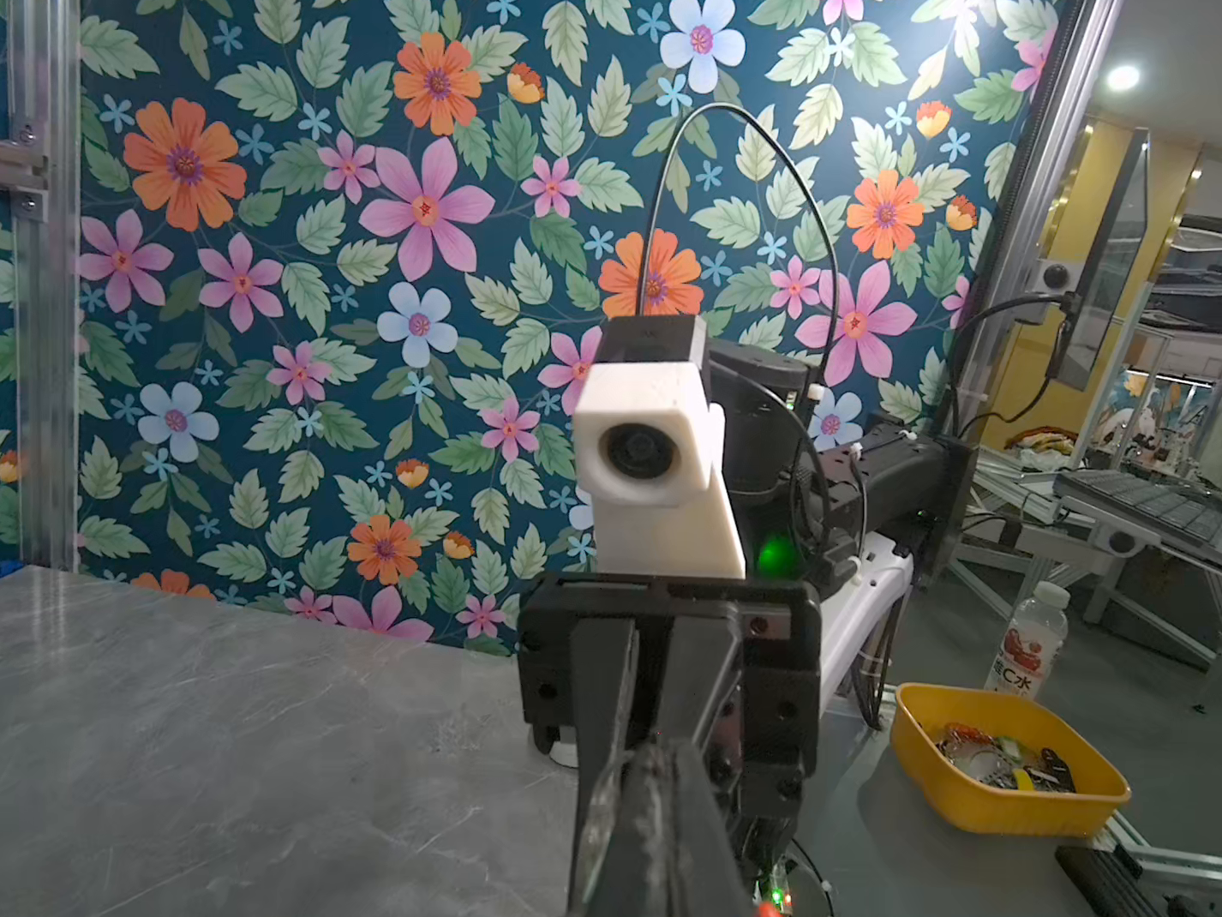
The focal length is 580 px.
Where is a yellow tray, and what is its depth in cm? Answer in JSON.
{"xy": [987, 811], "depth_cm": 59.3}
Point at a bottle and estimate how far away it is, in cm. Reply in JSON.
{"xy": [1039, 628], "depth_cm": 78.9}
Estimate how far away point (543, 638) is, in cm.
18.8
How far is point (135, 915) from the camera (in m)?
0.37
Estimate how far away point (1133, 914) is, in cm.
54.2
